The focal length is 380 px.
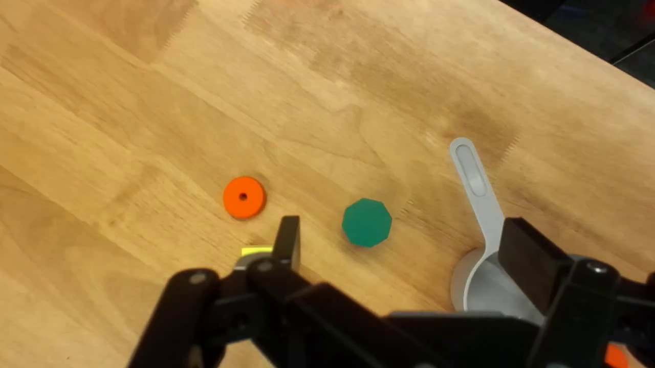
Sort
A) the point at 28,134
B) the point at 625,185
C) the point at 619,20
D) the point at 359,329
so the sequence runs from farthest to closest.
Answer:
the point at 619,20, the point at 28,134, the point at 625,185, the point at 359,329

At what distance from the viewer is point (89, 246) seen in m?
0.34

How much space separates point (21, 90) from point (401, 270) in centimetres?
39.0

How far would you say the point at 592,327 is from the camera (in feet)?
0.27

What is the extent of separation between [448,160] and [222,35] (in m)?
0.24

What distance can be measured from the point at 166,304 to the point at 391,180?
261 mm

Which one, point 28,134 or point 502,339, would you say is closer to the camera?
point 502,339

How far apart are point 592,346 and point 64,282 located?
0.40 meters

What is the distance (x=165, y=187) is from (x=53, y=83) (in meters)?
0.15

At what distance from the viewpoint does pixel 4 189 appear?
13.62 inches

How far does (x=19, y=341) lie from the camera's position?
13.18 inches

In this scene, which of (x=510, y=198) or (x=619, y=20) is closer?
(x=510, y=198)

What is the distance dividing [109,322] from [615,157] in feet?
1.54

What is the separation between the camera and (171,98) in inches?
13.74

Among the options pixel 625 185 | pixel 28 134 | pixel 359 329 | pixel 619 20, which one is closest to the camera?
pixel 359 329

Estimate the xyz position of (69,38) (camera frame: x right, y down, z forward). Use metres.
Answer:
(-0.247, -0.142, 0.358)

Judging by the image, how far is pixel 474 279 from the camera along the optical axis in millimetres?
324

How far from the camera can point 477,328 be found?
92mm

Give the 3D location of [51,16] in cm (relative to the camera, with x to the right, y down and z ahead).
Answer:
(-26.6, -16.4, 36.1)

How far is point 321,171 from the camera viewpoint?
338 mm

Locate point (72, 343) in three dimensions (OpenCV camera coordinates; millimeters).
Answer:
(-227, 140, 333)

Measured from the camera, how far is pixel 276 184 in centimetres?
33.9

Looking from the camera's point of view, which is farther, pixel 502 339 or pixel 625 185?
pixel 625 185
